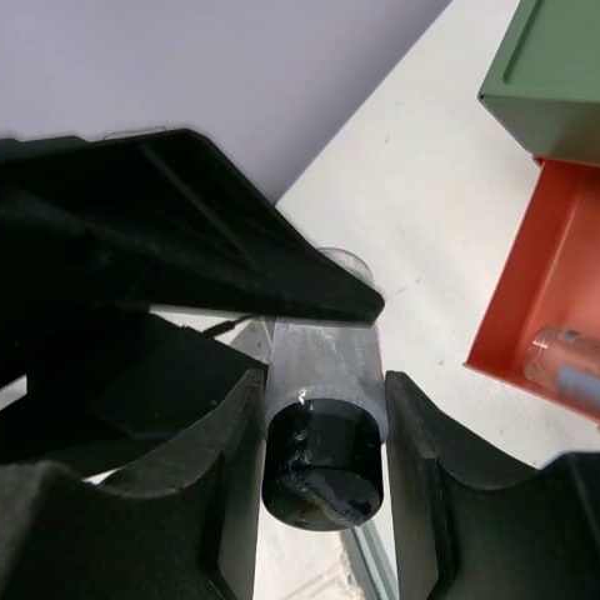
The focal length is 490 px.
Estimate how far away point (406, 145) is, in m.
0.57
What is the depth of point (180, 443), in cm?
8.9
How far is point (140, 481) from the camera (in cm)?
6.8
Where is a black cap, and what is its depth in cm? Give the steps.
Position in the image: (323, 475)
Edges: (323, 399), (323, 530)
Size in pixels = 530 - 399 = 131 px
Real size ≈ 3.0 cm
Depth = focal length × real size / size in pixels = 490 × 3.0 / 131 = 11.2 cm
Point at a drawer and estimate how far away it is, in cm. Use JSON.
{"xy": [595, 81], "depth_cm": 21.0}
